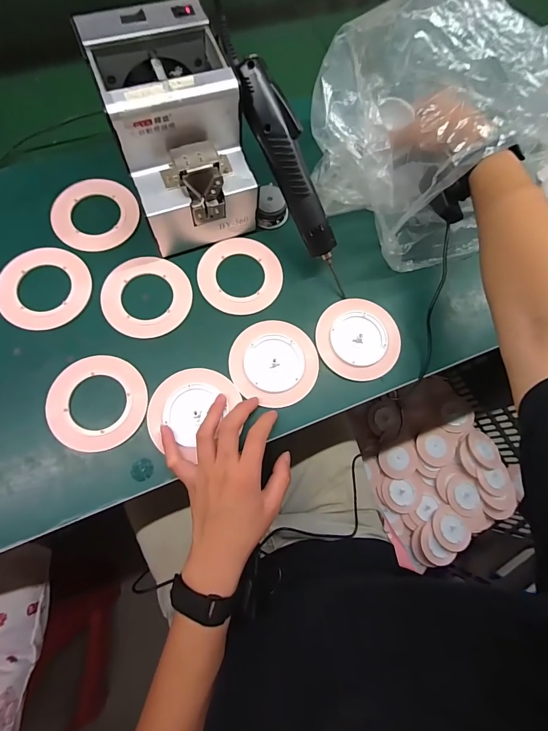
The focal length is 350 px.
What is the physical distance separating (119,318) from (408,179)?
1.265 feet

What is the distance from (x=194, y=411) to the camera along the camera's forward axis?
38.5 cm

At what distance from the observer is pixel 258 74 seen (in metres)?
0.341

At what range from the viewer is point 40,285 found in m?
0.409

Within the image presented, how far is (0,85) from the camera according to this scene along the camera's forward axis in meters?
0.499

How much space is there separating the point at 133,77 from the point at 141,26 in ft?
0.149

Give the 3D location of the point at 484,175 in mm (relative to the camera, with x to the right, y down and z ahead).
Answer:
(215, -195, 362)

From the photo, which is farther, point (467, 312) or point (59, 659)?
point (59, 659)

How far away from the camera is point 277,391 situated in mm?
398

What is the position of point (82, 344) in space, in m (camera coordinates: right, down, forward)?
(-0.218, -0.024, 0.403)

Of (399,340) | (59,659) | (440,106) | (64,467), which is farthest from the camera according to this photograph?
(59,659)

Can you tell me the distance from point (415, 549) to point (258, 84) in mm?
959

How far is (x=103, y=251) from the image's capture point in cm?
42.8

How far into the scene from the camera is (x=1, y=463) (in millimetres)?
363

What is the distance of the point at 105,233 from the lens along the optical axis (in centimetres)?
43.4

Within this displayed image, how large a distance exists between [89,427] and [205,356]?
0.143 m

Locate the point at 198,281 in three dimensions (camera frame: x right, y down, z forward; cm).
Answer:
(-9.2, -10.2, 42.9)

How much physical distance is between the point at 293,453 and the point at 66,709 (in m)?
0.733

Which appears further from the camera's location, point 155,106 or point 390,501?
point 390,501

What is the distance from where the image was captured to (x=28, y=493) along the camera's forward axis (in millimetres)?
354

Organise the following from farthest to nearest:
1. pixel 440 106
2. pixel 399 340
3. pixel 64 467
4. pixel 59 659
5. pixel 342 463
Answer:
pixel 59 659 → pixel 342 463 → pixel 399 340 → pixel 64 467 → pixel 440 106

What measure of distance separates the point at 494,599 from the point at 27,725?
0.921 m

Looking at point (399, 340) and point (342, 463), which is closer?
point (399, 340)
